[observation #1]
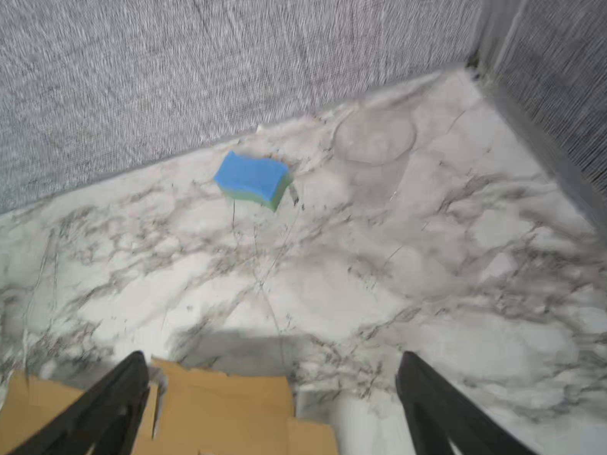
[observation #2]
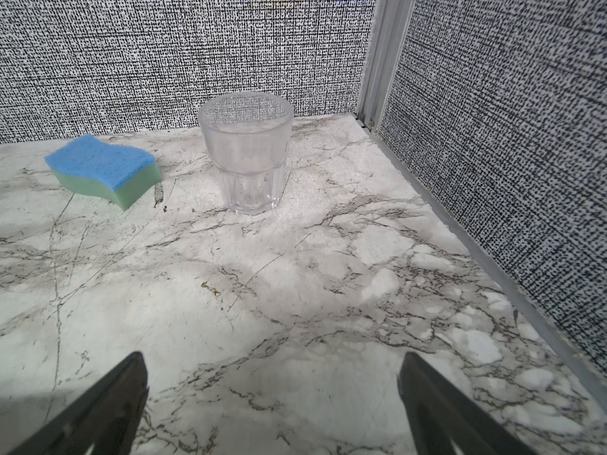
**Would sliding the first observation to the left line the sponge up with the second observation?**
Yes.

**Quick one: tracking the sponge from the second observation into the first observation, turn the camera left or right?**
Right.

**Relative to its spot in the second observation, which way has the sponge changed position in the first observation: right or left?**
Right.

